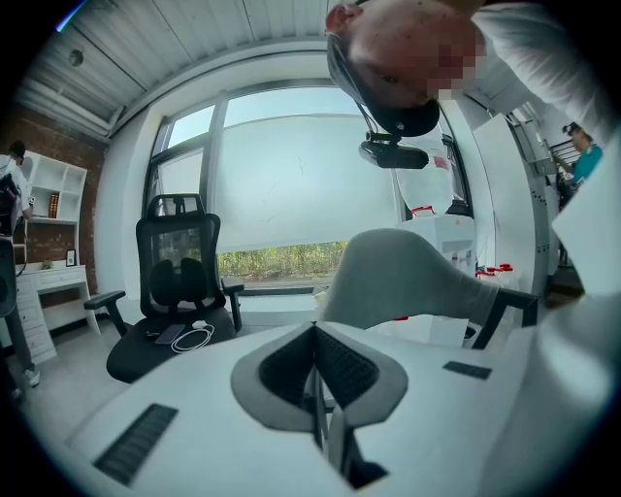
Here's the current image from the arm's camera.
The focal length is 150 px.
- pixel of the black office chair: (179, 282)
